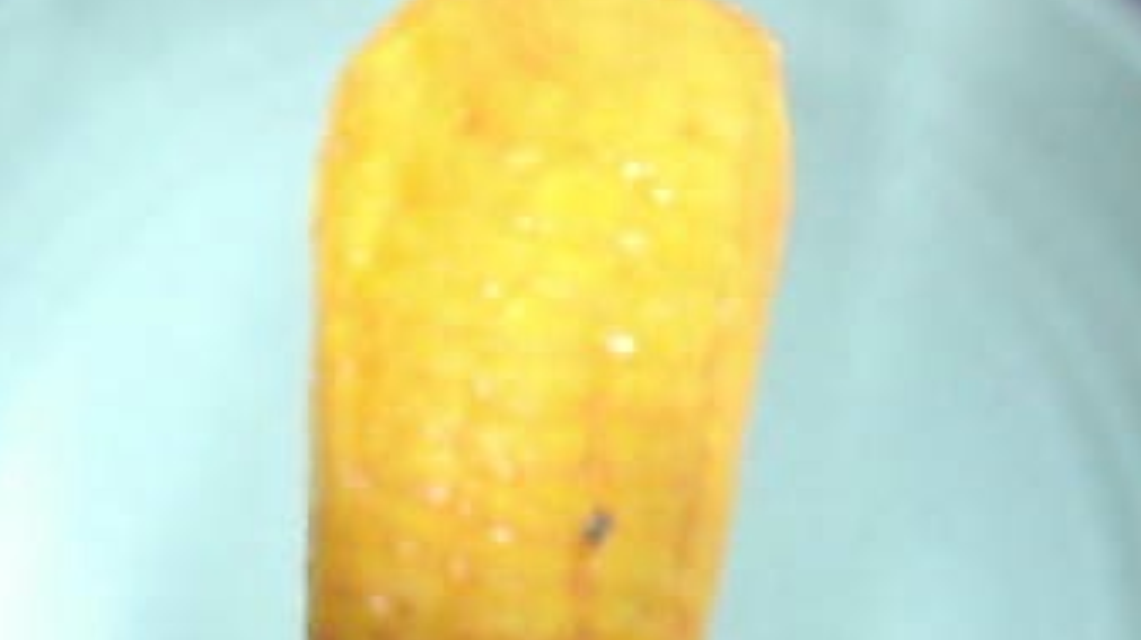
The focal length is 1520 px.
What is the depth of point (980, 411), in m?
0.199
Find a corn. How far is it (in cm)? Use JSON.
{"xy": [533, 523], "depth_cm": 10.0}
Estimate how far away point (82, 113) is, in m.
0.184
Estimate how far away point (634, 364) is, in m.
0.101
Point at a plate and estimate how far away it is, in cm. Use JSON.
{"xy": [1081, 590], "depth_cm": 19.8}
